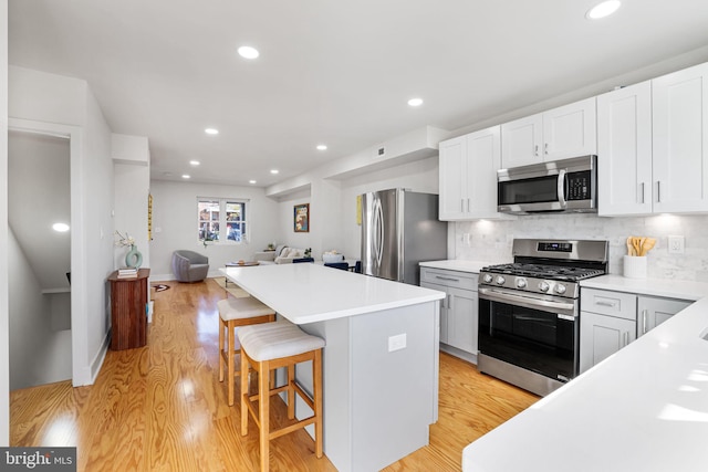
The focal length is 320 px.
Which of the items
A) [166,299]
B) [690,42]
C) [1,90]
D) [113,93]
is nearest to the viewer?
[1,90]

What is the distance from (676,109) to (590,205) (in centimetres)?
74

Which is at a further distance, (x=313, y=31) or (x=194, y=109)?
(x=194, y=109)

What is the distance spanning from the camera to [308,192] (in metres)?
7.72

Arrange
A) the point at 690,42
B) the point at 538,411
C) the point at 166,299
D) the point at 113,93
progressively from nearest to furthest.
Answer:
the point at 538,411 → the point at 690,42 → the point at 113,93 → the point at 166,299

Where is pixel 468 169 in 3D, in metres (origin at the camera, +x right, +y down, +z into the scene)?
(1.18, -0.68, 3.35)

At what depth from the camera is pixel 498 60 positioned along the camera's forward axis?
7.59 ft

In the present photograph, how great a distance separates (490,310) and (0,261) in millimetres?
3065

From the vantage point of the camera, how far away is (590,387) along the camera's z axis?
0.73m

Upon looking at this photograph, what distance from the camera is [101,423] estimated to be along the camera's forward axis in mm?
2094

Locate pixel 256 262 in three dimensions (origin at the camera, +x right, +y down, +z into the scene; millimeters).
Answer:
(-2351, 638, 7793)

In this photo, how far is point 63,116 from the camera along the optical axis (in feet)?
8.30

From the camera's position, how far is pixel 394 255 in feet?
11.9

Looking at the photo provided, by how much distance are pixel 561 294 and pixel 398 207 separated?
5.78ft

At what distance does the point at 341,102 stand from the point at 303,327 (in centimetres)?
213

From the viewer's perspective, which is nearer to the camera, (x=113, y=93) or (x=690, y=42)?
(x=690, y=42)

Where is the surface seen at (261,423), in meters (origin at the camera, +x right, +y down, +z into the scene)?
(-0.47, 0.95, 1.64)

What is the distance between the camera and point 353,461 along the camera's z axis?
1588 mm

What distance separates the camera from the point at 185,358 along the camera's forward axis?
10.3ft

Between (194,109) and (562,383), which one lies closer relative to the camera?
(562,383)

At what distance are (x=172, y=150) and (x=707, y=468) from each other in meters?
5.76

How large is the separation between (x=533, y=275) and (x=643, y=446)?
218 centimetres

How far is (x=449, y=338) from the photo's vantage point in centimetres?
323
